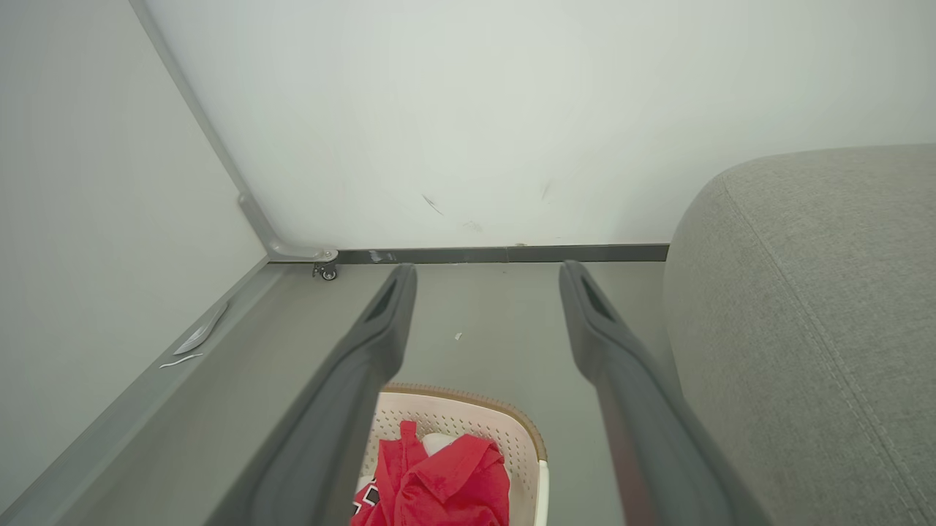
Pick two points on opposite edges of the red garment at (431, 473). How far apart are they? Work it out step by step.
Actual span: about 16.2 cm
Endpoints: (376, 473), (507, 473)
Span in the image = 507 - 376 = 131 px
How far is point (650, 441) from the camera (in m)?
0.060
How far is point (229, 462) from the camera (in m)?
0.588
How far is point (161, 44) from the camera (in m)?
0.685
